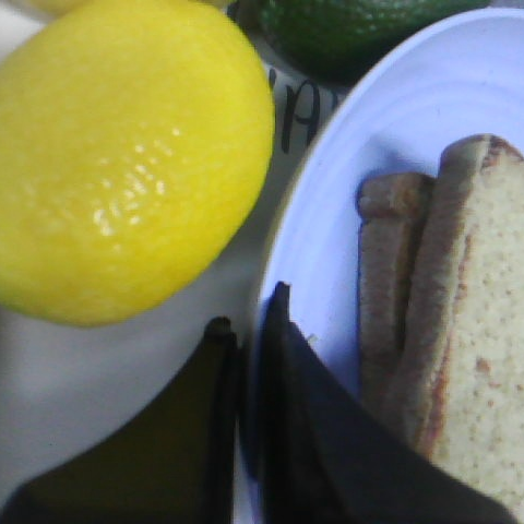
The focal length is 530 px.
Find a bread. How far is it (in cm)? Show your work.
Position in the image: (392, 201)
Edge pixels: (360, 382), (398, 174)
Span in the image = √((398 − 360)² + (382 − 174)²) = 211 px
Real span ≈ 6.9 cm
Distance from the camera = focal length × real span / span in the image = 530 × 6.9 / 211 = 17.3 cm
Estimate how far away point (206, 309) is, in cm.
15.7
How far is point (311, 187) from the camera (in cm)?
16.4
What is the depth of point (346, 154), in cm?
17.5
